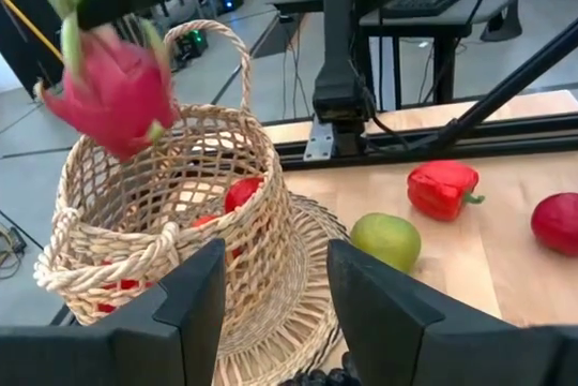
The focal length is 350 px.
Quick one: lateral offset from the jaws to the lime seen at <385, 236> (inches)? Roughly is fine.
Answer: Right by 6 inches
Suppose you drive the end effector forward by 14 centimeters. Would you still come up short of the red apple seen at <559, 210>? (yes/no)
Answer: Yes
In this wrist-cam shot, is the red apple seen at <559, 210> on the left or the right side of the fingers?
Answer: Right
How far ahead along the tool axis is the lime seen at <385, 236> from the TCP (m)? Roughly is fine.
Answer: 0.26 meters
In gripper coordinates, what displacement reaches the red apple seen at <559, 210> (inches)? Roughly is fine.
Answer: Right by 13 inches, down by 3 inches, forward by 10 inches
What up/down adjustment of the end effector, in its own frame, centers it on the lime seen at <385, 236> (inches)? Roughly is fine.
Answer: Down by 5 inches
